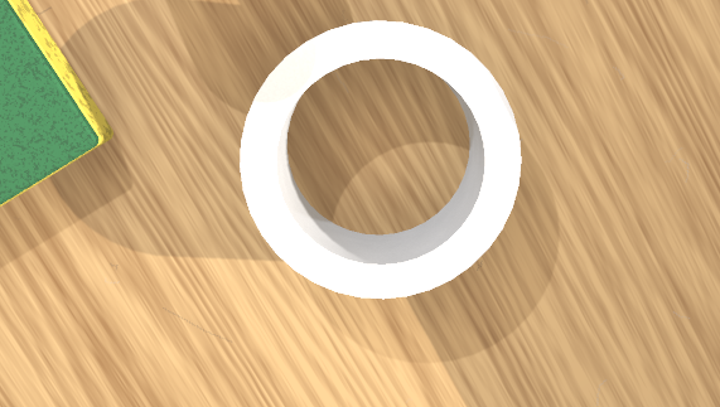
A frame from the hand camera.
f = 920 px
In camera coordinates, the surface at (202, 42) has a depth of 37.6 cm.
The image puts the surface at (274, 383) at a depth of 40.4 cm.
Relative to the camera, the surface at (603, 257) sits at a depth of 39.3 cm.
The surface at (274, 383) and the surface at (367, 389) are 4.1 cm apart.
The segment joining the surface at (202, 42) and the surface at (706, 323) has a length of 24.5 cm.
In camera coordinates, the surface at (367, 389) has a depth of 40.5 cm.
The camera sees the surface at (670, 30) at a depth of 37.4 cm.
